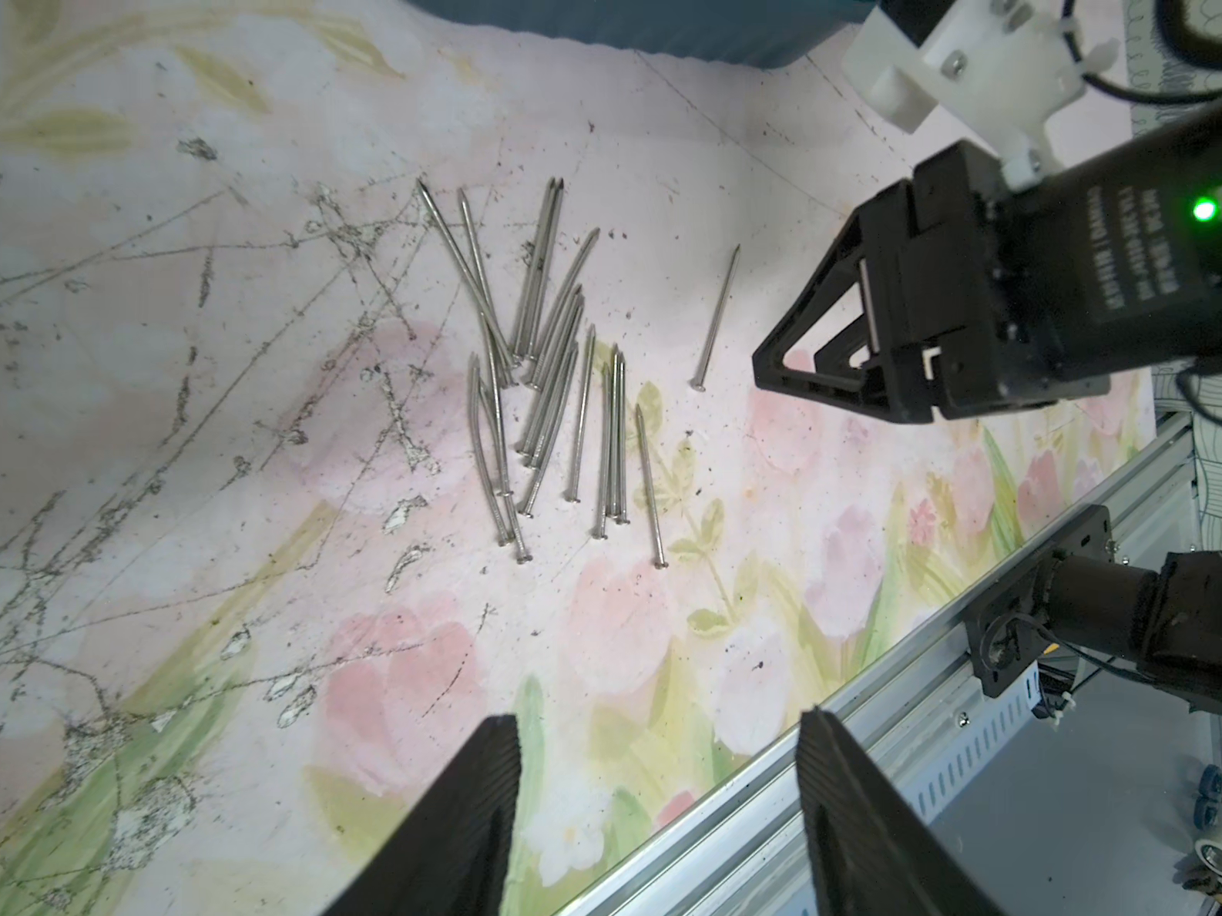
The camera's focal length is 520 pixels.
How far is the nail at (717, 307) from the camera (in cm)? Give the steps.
True size ≈ 6.6 cm
Endpoints: (696, 390), (729, 261)
Size in pixels = sqrt((729 - 696)^2 + (390 - 261)^2) = 133 px
Depth = focal length * true size / size in pixels = 520 * 6.6 / 133 = 25.8 cm
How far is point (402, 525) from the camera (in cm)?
20.3
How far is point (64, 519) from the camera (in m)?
0.158
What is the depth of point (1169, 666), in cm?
31.8
